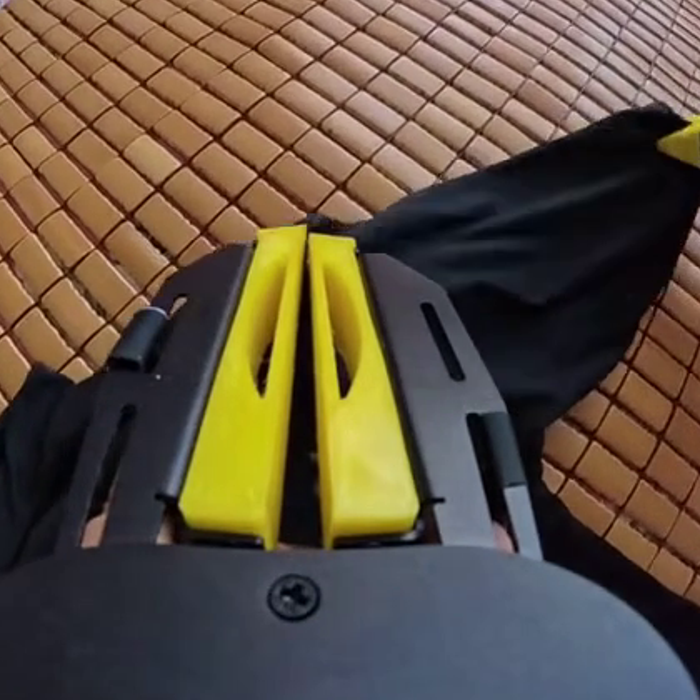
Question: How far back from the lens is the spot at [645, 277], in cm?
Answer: 28.4

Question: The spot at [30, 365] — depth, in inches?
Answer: 9.8

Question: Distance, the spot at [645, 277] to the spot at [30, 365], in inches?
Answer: 15.8

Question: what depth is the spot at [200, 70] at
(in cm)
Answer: 29.9

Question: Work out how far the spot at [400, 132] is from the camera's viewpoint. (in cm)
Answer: 30.5

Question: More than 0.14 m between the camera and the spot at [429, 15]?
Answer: yes

